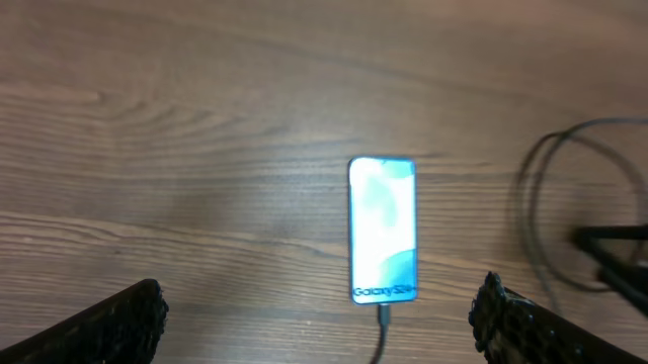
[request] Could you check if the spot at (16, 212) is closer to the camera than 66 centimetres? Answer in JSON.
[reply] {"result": true}
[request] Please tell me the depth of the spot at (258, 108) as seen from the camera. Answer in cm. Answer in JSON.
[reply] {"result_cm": 34.8}
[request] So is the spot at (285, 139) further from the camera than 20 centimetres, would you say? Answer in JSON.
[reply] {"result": true}
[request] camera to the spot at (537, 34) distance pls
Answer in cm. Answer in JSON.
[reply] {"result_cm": 43.7}
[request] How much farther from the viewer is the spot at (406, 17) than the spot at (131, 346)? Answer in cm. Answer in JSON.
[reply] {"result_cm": 31.4}
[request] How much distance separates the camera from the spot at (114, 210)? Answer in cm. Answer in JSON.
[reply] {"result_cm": 31.1}
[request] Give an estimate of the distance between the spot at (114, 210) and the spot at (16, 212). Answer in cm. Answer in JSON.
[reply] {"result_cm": 8.0}
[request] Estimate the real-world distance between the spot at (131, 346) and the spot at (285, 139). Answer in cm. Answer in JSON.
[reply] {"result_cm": 28.4}
